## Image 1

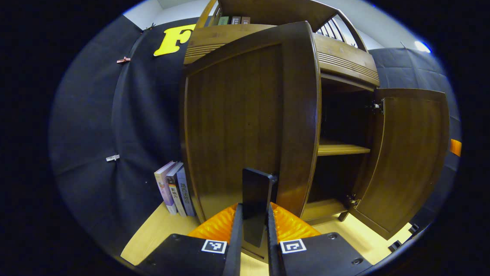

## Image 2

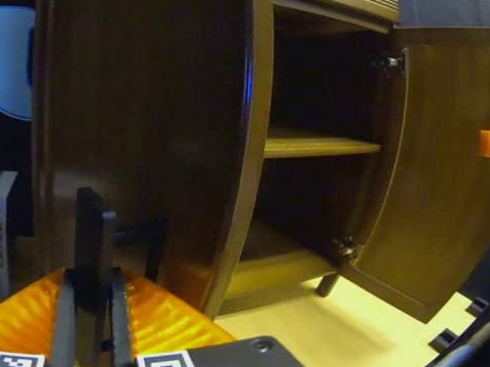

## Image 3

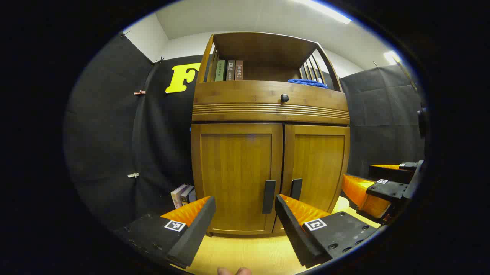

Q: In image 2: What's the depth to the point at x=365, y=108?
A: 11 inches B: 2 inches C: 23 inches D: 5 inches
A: C
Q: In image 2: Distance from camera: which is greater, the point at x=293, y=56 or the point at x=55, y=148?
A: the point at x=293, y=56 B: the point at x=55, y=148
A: A
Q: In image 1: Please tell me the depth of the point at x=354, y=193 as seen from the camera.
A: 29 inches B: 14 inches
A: B
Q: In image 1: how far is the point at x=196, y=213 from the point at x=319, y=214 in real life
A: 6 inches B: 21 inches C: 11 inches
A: B
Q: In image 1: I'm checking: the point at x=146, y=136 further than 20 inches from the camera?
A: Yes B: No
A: A
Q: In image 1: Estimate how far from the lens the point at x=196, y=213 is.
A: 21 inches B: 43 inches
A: A
